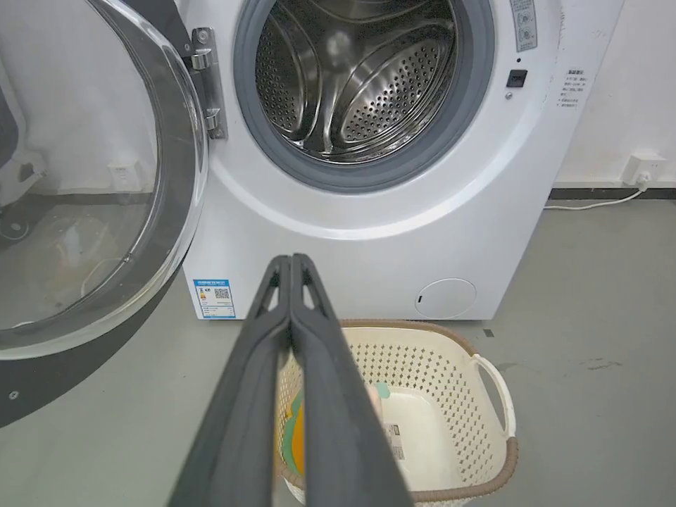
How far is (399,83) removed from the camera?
0.753 meters

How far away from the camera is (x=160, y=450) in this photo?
1.700 feet

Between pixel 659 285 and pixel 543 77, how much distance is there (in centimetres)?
72.5

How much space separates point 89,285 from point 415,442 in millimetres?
512

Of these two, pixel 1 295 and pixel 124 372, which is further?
pixel 124 372

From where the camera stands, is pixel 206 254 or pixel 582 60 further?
pixel 206 254

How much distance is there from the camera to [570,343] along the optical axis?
738mm

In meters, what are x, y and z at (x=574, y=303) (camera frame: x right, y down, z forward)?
(0.532, 0.112, 0.826)

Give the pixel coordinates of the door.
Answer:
[14,183]

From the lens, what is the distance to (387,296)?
0.674 meters

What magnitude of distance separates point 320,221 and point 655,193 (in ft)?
4.125

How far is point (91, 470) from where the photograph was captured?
1.595ft

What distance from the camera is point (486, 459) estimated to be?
17.77 inches

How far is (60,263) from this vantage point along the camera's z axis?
0.260 metres

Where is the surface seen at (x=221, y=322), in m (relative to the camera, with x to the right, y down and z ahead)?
(-0.254, 0.149, 0.723)

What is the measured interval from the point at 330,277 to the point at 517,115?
0.381 m

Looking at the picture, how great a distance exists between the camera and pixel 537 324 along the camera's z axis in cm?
77.1

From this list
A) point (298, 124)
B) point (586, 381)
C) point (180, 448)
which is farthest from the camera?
point (298, 124)
